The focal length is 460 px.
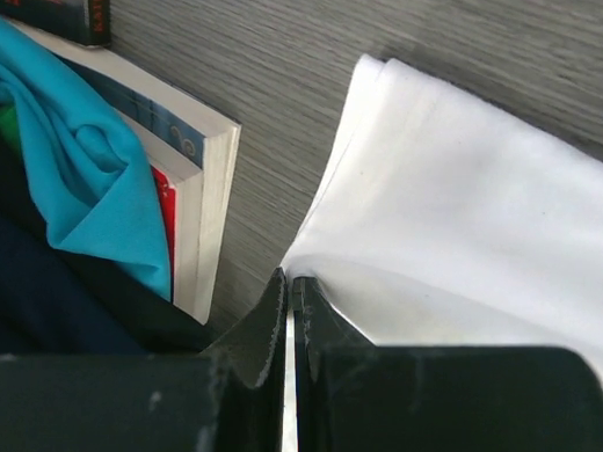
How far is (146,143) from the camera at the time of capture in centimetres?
21.0

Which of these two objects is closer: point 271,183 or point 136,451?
point 136,451

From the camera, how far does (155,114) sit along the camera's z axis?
209 mm

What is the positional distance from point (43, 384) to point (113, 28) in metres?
0.242

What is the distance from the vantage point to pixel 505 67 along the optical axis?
13.9cm

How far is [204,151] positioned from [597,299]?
15.7 centimetres

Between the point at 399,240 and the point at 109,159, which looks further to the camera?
the point at 109,159

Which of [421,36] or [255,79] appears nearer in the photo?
[421,36]

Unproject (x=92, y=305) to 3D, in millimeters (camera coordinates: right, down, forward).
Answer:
(-96, 36, 209)

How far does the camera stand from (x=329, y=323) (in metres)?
0.097

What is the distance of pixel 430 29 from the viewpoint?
146 mm

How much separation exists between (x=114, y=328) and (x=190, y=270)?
4.7 cm

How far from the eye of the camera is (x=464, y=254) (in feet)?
0.534

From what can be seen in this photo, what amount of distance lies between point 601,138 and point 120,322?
209mm

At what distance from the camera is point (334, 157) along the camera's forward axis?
0.580 ft

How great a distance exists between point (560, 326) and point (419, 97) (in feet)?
0.301

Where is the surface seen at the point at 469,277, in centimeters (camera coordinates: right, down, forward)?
(6.1, 1.9, 16.5)

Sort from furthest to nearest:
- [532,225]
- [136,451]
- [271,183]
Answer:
[271,183]
[532,225]
[136,451]

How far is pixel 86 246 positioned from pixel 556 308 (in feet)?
0.579

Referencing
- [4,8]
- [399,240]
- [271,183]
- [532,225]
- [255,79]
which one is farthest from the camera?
[4,8]

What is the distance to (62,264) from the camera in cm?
20.1

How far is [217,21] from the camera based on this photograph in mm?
193

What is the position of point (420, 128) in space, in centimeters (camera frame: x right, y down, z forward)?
(4.1, -3.3, 15.5)
